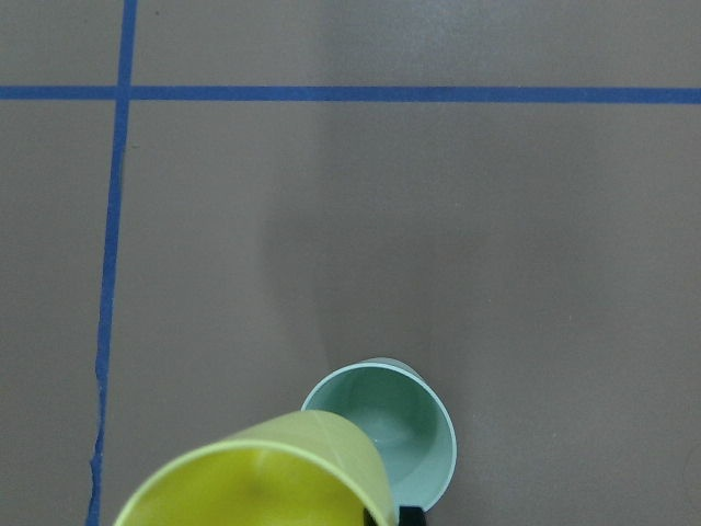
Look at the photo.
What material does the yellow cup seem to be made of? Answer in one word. Plastic
distance from camera to the green cup at x=391, y=430 (centimeters)? Roughly is fine. Write numbers in words. Thirty-one centimetres
How far does the camera sit from the yellow cup at x=262, y=481 (centimeters)? Roughly is fine. Write numbers in words. Eighteen centimetres
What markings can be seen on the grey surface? Two blue lines cross each other on the grey surface.
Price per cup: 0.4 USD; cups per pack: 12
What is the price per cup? 0.4 USD
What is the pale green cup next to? The pale green cup is next to the yellow cup.
